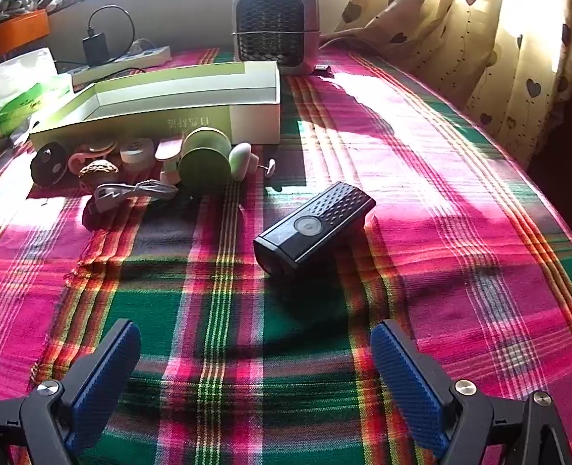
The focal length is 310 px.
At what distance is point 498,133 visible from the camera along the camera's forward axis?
0.706m

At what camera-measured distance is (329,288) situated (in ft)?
0.472

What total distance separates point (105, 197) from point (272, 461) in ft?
0.584

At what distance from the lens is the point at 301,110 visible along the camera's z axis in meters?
0.295

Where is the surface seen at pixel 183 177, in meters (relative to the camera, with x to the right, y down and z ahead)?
(-0.064, -0.035, 0.186)

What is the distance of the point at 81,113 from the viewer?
0.296 meters

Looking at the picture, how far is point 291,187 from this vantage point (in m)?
0.202

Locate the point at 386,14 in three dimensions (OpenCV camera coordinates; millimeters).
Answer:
(208, -422, 475)

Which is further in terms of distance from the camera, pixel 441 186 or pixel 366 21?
pixel 366 21

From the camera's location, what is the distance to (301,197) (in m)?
0.195

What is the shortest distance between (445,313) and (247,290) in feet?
0.318

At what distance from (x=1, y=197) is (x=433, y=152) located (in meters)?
0.403

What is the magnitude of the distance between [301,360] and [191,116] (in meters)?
0.188

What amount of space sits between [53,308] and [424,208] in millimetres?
229

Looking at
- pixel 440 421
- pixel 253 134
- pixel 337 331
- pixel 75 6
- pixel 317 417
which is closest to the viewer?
pixel 440 421

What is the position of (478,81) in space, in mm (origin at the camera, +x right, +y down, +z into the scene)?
(470, -356, 574)

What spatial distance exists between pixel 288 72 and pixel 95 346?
0.380 meters

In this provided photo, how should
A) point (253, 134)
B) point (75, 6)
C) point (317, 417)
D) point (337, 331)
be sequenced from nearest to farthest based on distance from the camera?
point (317, 417) < point (337, 331) < point (253, 134) < point (75, 6)

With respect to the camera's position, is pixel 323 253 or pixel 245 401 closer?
pixel 245 401

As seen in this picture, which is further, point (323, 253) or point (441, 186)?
point (441, 186)

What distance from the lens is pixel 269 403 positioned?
0.104m

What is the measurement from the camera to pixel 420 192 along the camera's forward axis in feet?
0.662

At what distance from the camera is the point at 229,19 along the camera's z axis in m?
0.582
